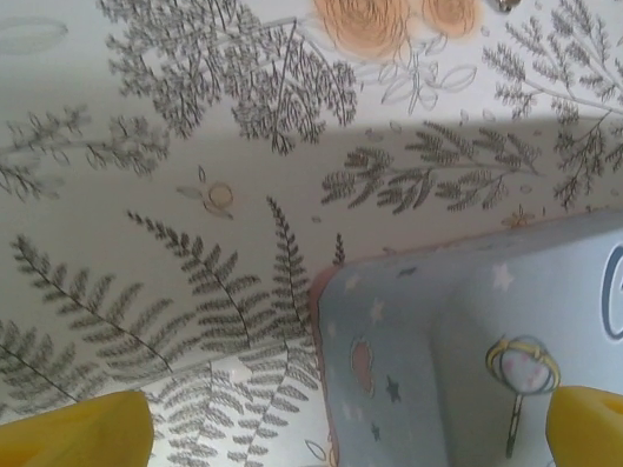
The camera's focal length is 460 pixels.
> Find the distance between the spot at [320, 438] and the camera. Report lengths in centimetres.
Close to 15.8cm.
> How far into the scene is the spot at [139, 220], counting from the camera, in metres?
The depth is 0.141m.
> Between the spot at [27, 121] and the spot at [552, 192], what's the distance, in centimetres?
About 20.4cm, straight-line.
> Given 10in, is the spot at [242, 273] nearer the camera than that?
yes
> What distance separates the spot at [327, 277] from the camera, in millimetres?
162mm or so.
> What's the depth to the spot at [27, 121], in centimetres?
Estimated at 13.2cm.
